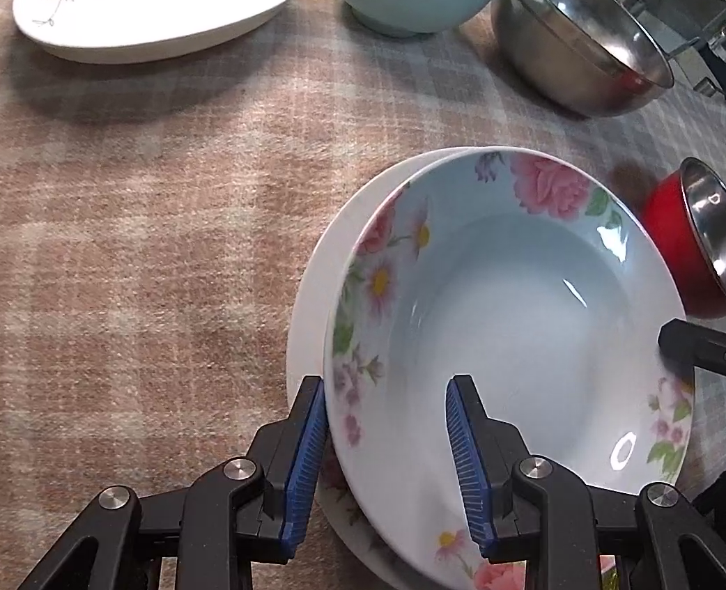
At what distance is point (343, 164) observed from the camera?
0.633ft

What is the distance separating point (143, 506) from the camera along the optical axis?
73 mm

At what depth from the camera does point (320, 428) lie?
10.8 cm

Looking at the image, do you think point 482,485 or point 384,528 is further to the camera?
point 384,528

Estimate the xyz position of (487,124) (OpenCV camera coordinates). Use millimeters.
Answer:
(72, -100, 229)

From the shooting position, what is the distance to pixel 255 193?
171mm

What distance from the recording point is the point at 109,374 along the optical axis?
13.6cm

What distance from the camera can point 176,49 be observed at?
6.18 inches

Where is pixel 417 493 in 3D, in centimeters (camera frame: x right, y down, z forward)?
(1.7, 6.4, 12.7)

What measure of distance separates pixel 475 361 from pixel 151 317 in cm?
12.7

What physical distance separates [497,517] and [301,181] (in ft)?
0.508

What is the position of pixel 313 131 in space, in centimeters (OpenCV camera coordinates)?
(-2.4, -7.7, 19.1)

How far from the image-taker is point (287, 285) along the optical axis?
16.5 cm

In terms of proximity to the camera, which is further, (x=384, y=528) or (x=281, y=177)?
(x=281, y=177)

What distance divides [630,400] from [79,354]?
23.9 centimetres

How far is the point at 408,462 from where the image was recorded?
0.132 meters

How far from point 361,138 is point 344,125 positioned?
1.1 cm

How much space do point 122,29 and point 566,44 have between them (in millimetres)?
252

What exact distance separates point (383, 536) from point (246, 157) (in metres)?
0.156

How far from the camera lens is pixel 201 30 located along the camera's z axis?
152mm

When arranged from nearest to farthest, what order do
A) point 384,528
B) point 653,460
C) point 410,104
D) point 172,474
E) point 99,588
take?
point 99,588 < point 384,528 < point 172,474 < point 653,460 < point 410,104

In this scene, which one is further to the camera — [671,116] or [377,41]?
[671,116]

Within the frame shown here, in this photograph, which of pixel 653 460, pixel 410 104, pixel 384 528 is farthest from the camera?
pixel 410 104
